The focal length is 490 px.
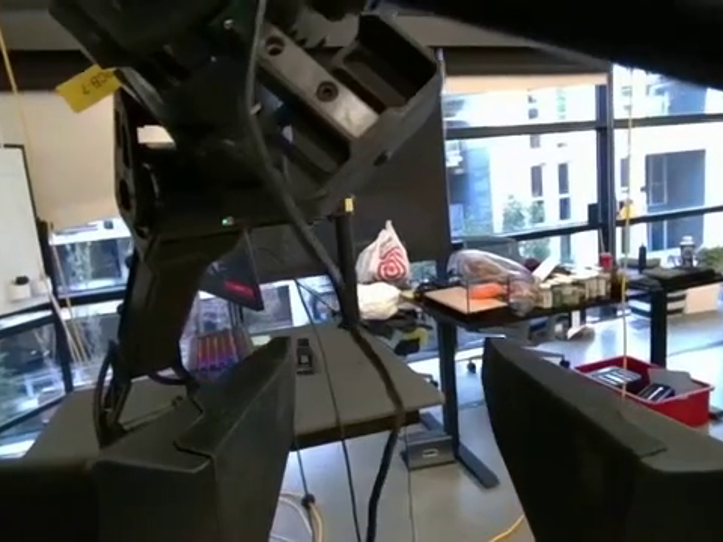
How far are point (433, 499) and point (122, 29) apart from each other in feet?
7.705

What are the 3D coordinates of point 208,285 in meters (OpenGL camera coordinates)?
(-0.321, -0.030, -1.011)

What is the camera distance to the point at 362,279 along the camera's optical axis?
10.309 ft

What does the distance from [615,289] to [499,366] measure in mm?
2491

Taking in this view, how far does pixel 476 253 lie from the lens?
2492mm

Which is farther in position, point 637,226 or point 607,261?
point 637,226

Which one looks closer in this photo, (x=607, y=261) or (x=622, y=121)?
(x=607, y=261)

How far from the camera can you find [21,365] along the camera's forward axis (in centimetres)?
275.8

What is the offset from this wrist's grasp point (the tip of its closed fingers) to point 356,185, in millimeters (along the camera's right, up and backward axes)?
(-9, 42, -23)

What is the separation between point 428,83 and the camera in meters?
0.137

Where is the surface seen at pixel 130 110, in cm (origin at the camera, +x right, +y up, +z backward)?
(-11.8, 8.2, -24.4)

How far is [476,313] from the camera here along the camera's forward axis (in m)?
2.082

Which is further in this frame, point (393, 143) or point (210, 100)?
point (210, 100)

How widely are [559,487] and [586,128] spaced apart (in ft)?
14.612

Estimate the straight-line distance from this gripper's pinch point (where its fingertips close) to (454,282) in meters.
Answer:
2.522

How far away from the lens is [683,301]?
4.139m

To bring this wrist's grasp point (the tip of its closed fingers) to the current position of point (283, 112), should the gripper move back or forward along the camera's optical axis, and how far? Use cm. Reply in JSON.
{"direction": "forward", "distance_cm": 2.8}

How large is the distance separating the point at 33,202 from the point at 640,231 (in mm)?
4528

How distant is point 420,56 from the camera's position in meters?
0.140

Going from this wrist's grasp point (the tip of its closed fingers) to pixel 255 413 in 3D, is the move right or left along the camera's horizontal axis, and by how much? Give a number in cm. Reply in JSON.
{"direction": "left", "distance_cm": 2.3}

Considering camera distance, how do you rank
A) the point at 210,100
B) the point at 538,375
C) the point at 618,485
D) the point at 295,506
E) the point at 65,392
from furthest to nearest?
the point at 65,392, the point at 295,506, the point at 210,100, the point at 538,375, the point at 618,485

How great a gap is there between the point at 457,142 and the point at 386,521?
8.772 ft

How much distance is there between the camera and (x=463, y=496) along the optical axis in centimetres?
217.8

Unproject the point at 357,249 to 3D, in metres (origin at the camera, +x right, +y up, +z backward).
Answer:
(-0.027, 0.147, -3.298)

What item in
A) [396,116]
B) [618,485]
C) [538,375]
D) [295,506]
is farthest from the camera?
[295,506]

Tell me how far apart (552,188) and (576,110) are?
64.6cm

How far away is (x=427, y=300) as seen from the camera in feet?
8.047
